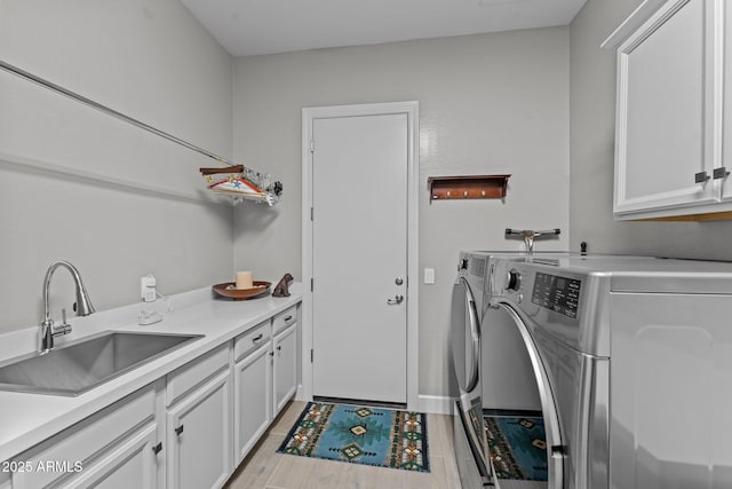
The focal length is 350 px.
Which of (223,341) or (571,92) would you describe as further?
(571,92)

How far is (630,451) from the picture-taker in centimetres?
63

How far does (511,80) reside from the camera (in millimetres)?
2523

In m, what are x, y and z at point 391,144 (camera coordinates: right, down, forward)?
(0.19, -0.75, 2.63)

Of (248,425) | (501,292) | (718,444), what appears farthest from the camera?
(248,425)

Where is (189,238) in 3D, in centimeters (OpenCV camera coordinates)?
(-116, -4, 229)

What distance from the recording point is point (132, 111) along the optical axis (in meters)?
1.84

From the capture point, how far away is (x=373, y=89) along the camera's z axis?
269cm

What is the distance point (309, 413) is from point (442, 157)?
212 centimetres

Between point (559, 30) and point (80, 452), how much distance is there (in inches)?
131

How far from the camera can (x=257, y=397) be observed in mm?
2039

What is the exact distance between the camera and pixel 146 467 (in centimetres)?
120

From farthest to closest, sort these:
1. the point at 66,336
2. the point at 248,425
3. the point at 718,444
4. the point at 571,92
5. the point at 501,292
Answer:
1. the point at 571,92
2. the point at 248,425
3. the point at 66,336
4. the point at 501,292
5. the point at 718,444

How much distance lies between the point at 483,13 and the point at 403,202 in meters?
1.35

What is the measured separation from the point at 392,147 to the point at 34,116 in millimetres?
1973

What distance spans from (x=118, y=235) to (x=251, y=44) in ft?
5.89

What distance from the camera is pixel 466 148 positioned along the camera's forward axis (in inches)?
102

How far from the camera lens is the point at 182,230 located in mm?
2229

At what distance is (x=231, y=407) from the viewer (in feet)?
5.74

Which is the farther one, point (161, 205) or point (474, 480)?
point (161, 205)

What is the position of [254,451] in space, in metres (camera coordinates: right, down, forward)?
(-0.67, 1.24, 2.10)

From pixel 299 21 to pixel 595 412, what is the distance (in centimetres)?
270
